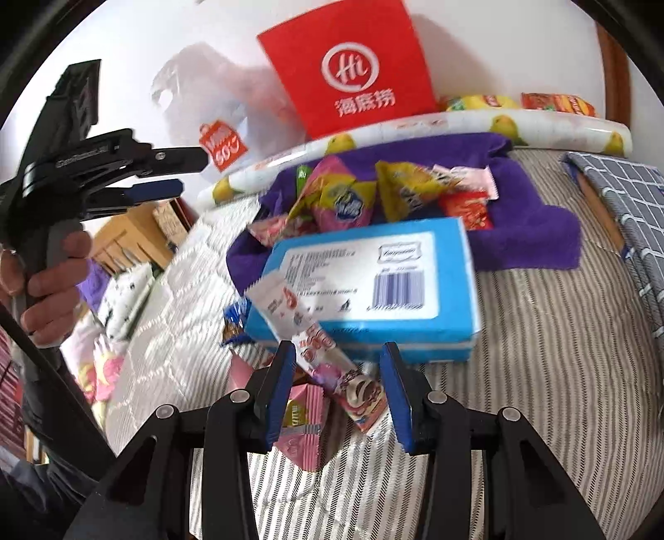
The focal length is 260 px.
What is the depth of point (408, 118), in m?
0.301
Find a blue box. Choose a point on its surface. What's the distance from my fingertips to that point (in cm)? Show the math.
Where the fingertips would meet: pixel (339, 353), depth ≈ 12.9 cm
Blue box: pixel (357, 266), depth ≈ 16.6 cm
Forward = object depth − fingertip depth = 16.6 − 12.9 = 3.7 cm
Right of the fingertips ≈ 1.2 cm
Down from the fingertips ≈ -4.7 cm
Distance = √(forward² + right² + down²) = √(3.7² + 1.2² + (-4.7)²) = 6.1 cm
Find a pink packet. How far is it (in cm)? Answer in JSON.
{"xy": [303, 420], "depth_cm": 13.4}
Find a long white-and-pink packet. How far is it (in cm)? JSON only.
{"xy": [328, 353], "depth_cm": 13.8}
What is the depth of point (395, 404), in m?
0.082
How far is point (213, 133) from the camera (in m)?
0.372
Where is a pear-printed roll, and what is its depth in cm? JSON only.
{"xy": [457, 125], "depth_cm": 27.6}
